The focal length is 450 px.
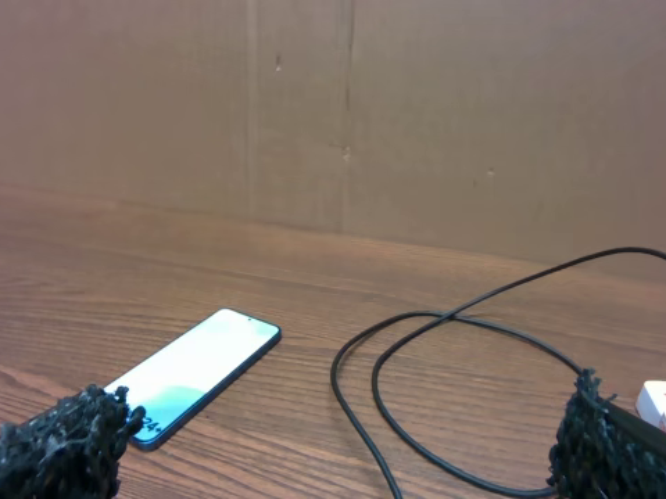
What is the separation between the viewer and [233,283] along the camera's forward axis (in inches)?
20.50

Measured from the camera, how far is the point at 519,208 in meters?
0.578

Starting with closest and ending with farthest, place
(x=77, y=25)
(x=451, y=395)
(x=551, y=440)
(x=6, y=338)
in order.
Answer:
1. (x=551, y=440)
2. (x=451, y=395)
3. (x=6, y=338)
4. (x=77, y=25)

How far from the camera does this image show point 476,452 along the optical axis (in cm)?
31.4

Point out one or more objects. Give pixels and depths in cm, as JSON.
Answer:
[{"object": "table", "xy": [464, 363], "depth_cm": 40.2}]

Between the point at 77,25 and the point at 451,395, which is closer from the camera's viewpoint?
the point at 451,395

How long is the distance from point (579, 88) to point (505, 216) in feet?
0.570

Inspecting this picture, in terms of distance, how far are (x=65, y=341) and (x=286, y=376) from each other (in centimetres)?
20.8

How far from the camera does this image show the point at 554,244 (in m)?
0.583

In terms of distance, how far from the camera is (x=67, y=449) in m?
0.076

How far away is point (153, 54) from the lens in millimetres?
644

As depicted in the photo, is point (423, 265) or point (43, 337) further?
point (423, 265)

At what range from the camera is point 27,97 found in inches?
28.97

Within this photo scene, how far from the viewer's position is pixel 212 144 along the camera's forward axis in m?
0.673

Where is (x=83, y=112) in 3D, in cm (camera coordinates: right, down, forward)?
(-39.2, -21.6, 71.6)

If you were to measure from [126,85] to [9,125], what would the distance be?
0.261 m

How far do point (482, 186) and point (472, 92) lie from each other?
119 millimetres

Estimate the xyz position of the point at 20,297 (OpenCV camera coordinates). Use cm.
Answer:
(-32.9, 5.0, 48.0)
